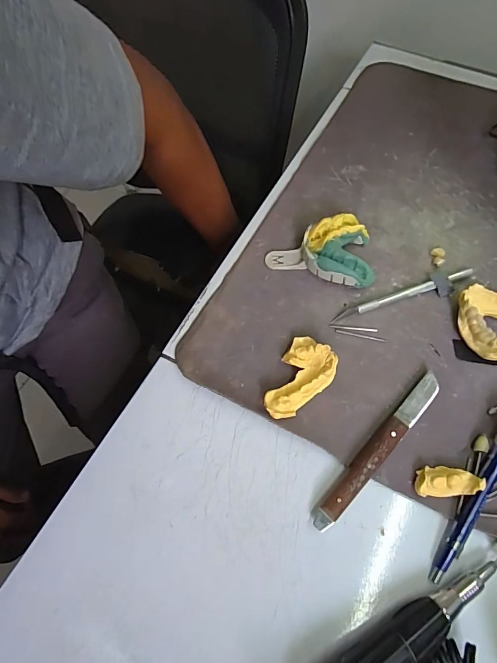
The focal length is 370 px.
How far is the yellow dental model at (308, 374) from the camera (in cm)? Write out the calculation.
Edges: (313, 339), (274, 419)
True size across the line of sight ≈ 7.3 cm
Size in pixels = √((313 − 274)² + (419 − 339)²) = 89 px
Distance from the camera = focal length × true size ÷ size in pixels = 370 × 7.3 ÷ 89 = 30.3 cm
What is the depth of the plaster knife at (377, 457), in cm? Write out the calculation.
Edges: (436, 378), (314, 526)
True size across the line of sight ≈ 14.8 cm
Size in pixels = √((436 − 314)² + (526 − 378)²) = 192 px
Distance from the camera = focal length × true size ÷ size in pixels = 370 × 14.8 ÷ 192 = 28.5 cm
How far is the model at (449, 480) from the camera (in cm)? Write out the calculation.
Edges: (413, 482), (485, 482)
True size across the line of sight ≈ 5.3 cm
Size in pixels = 485 − 413 = 72 px
Distance from the camera = focal length × true size ÷ size in pixels = 370 × 5.3 ÷ 72 = 27.2 cm
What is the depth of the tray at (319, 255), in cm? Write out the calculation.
Edges: (265, 255), (374, 279)
True size across the line of sight ≈ 10.3 cm
Size in pixels = √((374 − 265)² + (279 − 255)²) = 112 px
Distance from the camera = focal length × true size ÷ size in pixels = 370 × 10.3 ÷ 112 = 34.0 cm
